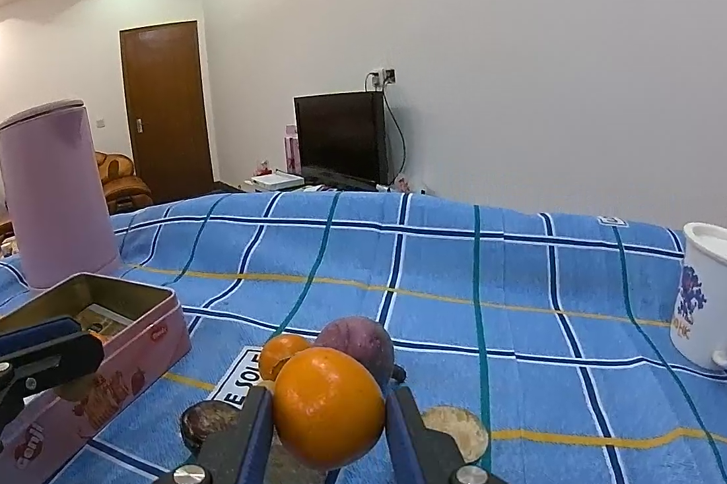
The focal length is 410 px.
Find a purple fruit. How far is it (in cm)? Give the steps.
Position in the image: (360, 338)
Endpoints: (329, 323), (394, 365)
Span in the image = sqrt((394 - 329)**2 + (365 - 323)**2) = 77 px
Physical span ~ 4.5 cm
Distance = focal length * physical span / span in the image = 410 * 4.5 / 77 = 24.0 cm
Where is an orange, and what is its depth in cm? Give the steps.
Position in the image: (327, 397)
Endpoints: (277, 431), (376, 382)
Span in the image = sqrt((376 - 277)**2 + (431 - 382)**2) = 110 px
Physical span ~ 3.3 cm
Distance = focal length * physical span / span in the image = 410 * 3.3 / 110 = 12.3 cm
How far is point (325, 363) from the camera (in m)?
0.123
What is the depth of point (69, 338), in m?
0.143
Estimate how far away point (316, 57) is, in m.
2.135
